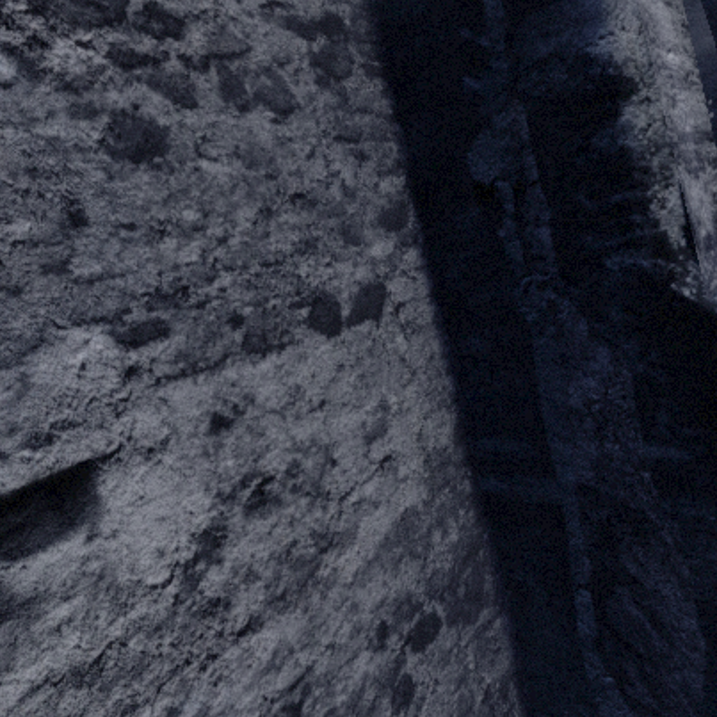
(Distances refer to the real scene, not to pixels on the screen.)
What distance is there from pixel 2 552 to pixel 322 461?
1004mm

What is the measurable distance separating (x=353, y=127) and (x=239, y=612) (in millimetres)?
1801

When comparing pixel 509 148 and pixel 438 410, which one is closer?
pixel 509 148

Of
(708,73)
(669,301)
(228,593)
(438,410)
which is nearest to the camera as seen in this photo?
(228,593)

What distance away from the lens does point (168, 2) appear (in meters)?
1.67

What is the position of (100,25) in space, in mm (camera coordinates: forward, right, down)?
(1525, -738, -952)

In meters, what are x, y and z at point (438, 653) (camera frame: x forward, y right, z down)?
(2.52, 0.33, 1.21)

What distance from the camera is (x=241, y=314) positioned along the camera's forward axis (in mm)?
1851

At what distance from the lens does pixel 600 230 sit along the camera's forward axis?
2.04m

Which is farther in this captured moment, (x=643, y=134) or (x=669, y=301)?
(x=669, y=301)

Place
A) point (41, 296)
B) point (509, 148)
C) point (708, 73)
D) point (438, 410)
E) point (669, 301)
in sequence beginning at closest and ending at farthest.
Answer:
point (41, 296) < point (669, 301) < point (509, 148) < point (438, 410) < point (708, 73)

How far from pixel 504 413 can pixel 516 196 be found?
96 cm

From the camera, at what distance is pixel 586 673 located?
2727 millimetres

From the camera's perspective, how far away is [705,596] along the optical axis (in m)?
2.24

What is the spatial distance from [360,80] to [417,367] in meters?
1.24

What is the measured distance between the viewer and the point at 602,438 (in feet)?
7.56

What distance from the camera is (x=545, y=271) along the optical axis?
7.34 ft

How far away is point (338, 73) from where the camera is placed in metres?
2.19

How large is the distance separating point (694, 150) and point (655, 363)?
2.57 ft

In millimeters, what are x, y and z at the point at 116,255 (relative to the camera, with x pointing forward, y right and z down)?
(1562, -678, -293)

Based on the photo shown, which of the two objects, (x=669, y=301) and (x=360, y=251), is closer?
(x=669, y=301)

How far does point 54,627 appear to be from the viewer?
4.80ft

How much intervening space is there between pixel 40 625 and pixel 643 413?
2010 millimetres
